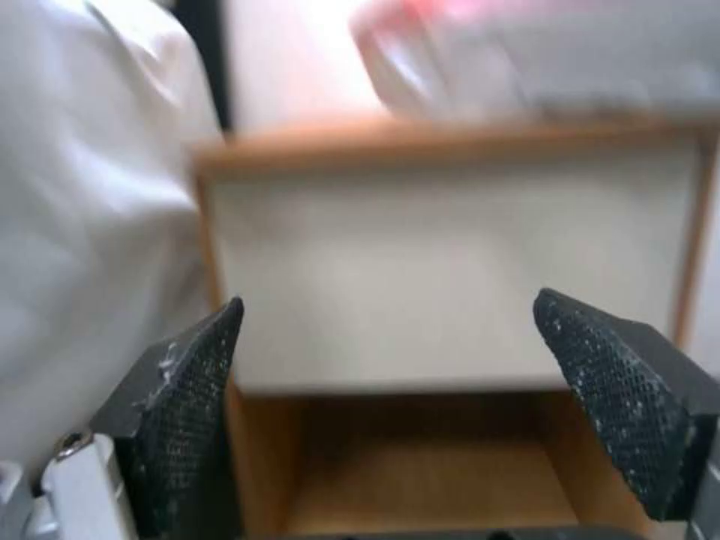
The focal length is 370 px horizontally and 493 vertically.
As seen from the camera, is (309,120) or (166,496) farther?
(309,120)

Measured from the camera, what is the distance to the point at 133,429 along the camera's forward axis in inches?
2.80

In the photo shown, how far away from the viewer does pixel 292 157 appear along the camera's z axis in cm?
26.9

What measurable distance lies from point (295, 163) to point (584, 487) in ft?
1.533

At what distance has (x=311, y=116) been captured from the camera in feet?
1.895

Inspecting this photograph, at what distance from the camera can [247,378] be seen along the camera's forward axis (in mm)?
333

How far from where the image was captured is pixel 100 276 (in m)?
0.276

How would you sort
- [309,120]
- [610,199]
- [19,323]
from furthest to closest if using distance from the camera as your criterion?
[309,120], [610,199], [19,323]

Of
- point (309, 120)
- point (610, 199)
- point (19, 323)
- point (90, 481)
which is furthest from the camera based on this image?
point (309, 120)

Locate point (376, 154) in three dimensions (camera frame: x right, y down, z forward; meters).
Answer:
(0.012, -0.066, 0.269)

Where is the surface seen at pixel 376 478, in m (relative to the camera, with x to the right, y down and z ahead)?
(0.025, 0.229, 0.546)

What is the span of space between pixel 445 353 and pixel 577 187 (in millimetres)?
144

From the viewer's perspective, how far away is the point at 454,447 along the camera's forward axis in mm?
583

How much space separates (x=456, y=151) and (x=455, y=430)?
44.0 cm

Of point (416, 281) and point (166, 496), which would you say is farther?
point (416, 281)

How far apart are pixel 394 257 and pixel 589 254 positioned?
0.510 ft

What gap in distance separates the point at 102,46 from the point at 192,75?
0.151 metres

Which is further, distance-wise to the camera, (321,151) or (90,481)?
(321,151)

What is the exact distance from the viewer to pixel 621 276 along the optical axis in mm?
294

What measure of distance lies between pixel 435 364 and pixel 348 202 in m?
0.132

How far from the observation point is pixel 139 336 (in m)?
0.312

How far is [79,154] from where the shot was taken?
271 mm

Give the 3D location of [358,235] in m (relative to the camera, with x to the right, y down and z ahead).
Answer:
(-0.001, -0.024, 0.295)
